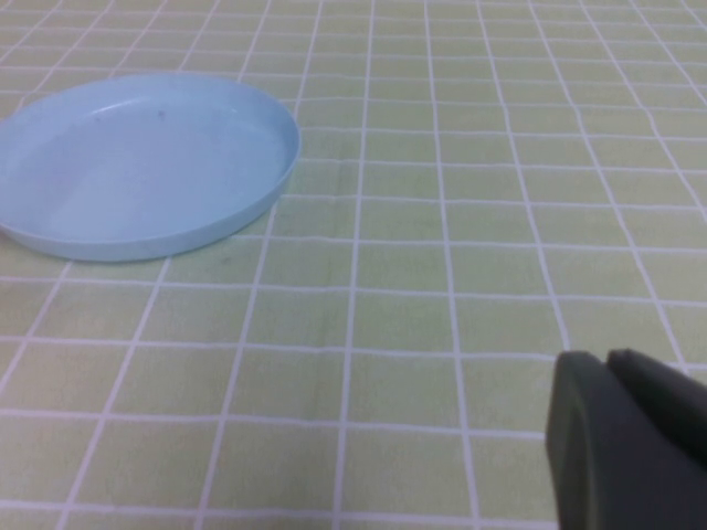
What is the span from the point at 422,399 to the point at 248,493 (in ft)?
0.259

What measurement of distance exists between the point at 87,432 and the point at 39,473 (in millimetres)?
22

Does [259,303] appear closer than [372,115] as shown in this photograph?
Yes

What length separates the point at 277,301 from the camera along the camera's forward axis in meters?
0.316

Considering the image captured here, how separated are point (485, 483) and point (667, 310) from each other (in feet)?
0.427

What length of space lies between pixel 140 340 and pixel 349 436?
106 mm

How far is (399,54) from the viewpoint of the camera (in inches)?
19.78

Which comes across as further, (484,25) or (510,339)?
(484,25)

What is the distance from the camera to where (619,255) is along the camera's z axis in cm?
34.0

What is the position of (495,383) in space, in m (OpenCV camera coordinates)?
(0.060, 0.044, 0.281)

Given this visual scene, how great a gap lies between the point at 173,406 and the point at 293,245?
4.27 inches

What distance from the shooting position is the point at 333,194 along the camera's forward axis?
0.378 m

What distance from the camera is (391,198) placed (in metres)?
0.375

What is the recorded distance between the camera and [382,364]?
0.948 feet

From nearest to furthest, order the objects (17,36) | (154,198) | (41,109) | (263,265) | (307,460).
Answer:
(307,460), (263,265), (154,198), (41,109), (17,36)

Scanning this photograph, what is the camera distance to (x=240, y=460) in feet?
0.838

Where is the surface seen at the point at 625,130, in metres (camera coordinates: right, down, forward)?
(0.172, -0.093, 0.425)

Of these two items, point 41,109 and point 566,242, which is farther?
point 41,109

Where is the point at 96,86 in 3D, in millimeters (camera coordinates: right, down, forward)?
(-164, -124, 434)

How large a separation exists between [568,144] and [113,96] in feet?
0.956

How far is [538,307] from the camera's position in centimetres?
31.4

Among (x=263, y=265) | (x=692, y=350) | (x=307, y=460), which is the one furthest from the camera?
(x=263, y=265)

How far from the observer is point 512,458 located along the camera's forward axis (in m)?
0.256
